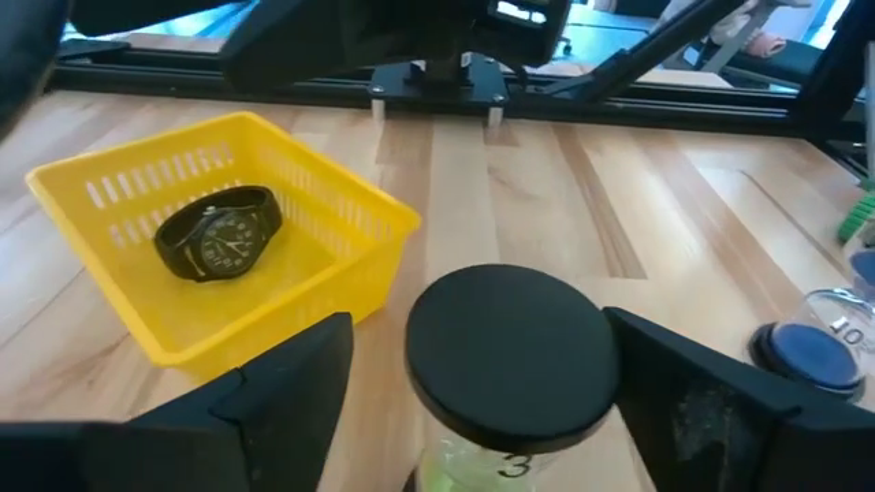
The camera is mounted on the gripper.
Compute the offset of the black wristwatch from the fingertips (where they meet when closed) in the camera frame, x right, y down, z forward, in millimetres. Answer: (-121, -28, 113)
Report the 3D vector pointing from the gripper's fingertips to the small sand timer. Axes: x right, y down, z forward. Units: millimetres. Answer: (3, 2, -22)
